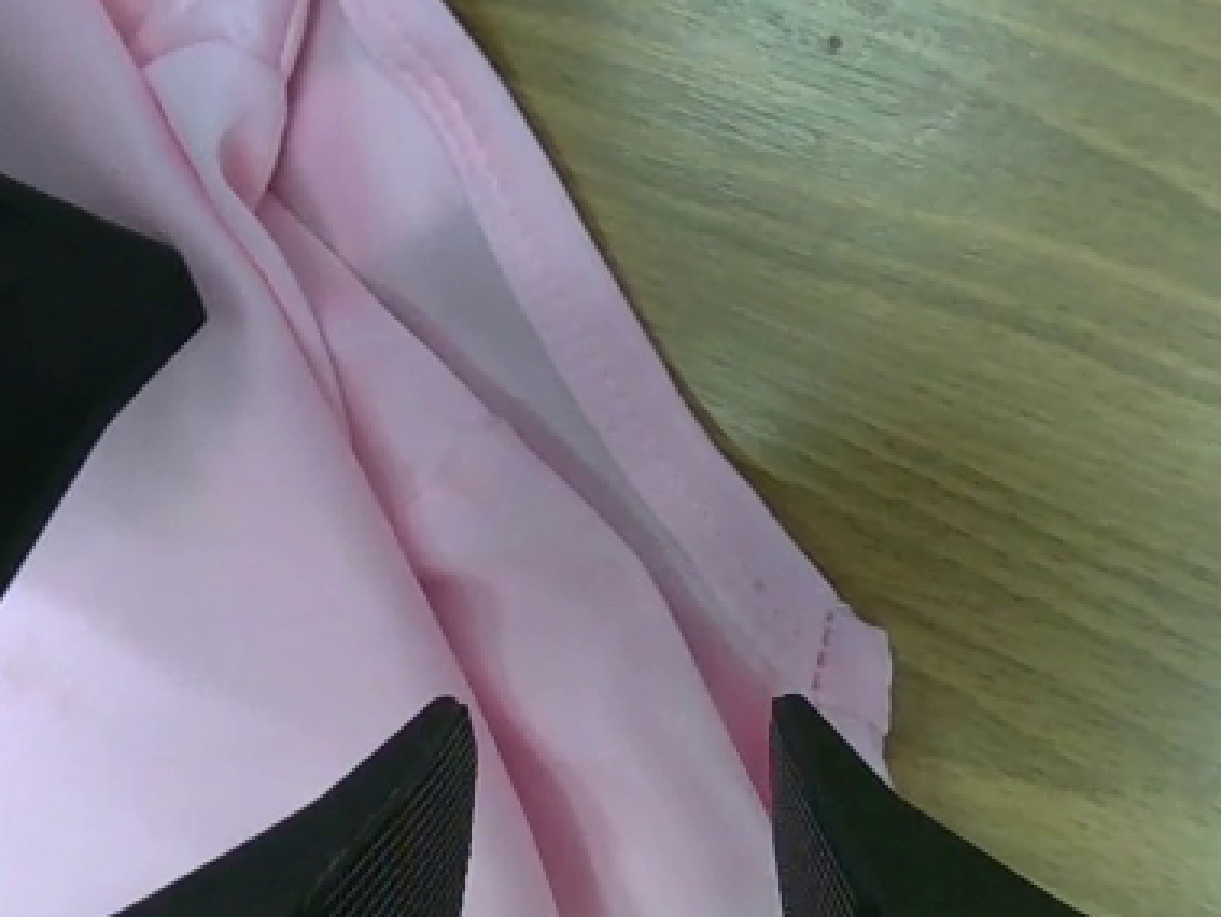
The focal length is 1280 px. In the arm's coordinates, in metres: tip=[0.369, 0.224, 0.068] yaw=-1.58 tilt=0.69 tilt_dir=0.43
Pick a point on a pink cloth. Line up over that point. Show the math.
Pink cloth: pixel (421, 473)
Spot straight below the gripper: (719, 626)
Error right in the image ≈ -0.046 m
Error up in the image ≈ 0.021 m
Image right, in the arm's axes = (cos(yaw), sin(yaw)) = (cos(-1.58), sin(-1.58)) = (-0.009, -1.000)
Image up, in the arm's axes = (-sin(yaw), cos(yaw)) = (1.000, -0.009)
Move = error right * image right + error up * image up = -0.046 * (-0.009, -1.000) + 0.021 * (1.000, -0.009) = (0.021, 0.046) m
Target = tip + move = (0.369, 0.224) + (0.021, 0.046) = (0.390, 0.270) m
Length of the move = sqrt(0.021^2 + 0.046^2) = 0.051 m
Lined up before the move (within 0.02 m)? 0.051 >= 0.02, so no
